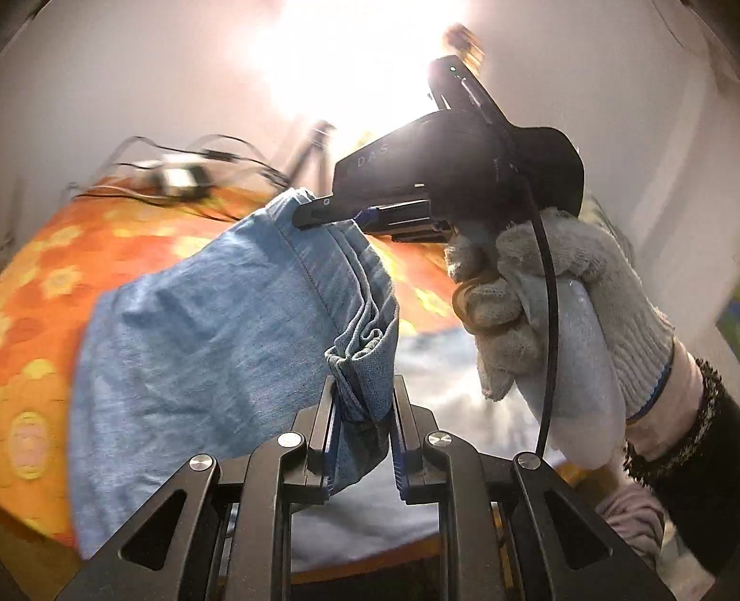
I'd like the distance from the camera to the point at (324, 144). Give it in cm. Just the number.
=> 46.1
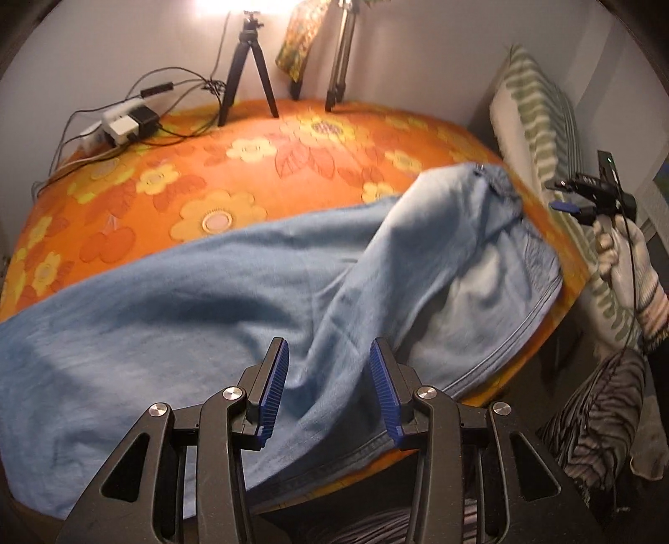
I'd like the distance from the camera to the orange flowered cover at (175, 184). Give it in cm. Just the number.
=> 26.5
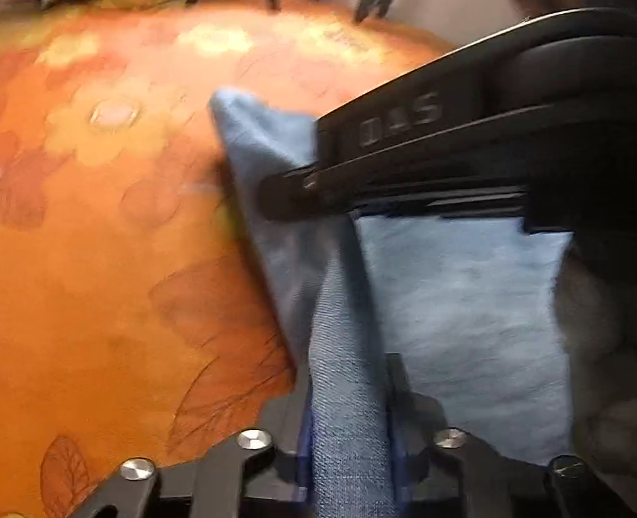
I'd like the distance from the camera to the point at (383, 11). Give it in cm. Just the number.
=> 50.1
